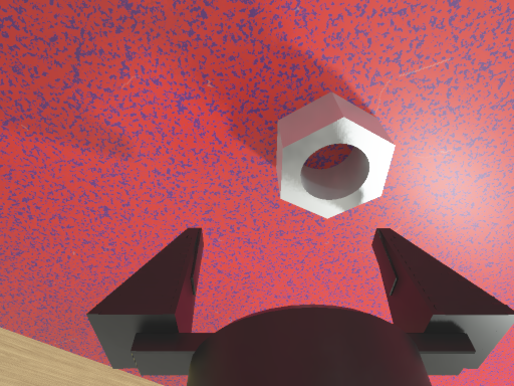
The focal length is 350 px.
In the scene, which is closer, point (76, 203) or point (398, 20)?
point (398, 20)

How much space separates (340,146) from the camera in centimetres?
14.4

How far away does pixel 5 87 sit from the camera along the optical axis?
0.12 meters

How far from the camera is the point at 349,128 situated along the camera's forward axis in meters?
0.12

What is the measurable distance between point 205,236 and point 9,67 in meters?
0.10

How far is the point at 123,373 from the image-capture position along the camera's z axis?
2.04 meters

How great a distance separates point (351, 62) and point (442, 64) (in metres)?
0.03

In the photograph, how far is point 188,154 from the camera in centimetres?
14.4

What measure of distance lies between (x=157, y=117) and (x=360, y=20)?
0.08 m

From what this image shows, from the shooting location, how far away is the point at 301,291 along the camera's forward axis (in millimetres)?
205

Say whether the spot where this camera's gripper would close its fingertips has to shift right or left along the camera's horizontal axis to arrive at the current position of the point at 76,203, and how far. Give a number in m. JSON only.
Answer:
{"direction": "left", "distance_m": 0.092}

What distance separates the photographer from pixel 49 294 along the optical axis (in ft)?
0.65

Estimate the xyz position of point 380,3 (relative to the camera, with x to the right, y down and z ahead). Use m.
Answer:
(0.039, -0.060, 0.111)

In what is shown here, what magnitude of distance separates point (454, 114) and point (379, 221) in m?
0.06

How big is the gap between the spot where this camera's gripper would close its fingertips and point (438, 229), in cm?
9.0

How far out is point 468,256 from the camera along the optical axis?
191mm

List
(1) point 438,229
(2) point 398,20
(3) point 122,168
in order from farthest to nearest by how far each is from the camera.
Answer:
(1) point 438,229 > (3) point 122,168 > (2) point 398,20

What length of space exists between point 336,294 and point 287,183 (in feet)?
0.35

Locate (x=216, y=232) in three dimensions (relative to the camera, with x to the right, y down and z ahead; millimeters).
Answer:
(-20, 19, 172)

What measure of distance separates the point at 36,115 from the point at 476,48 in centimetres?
15.9

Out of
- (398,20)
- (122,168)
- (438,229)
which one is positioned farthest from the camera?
(438,229)

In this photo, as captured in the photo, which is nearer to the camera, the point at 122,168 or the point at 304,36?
the point at 304,36

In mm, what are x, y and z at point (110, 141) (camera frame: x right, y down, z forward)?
(-57, -20, 139)

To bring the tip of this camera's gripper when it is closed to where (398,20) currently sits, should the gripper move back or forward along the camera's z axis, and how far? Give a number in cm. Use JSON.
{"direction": "back", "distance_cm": 1.9}

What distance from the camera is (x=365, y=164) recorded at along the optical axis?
0.13 metres

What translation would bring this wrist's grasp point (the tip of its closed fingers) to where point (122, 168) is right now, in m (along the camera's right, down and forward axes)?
(-0.068, -0.027, 0.013)

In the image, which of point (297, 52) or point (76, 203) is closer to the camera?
point (297, 52)
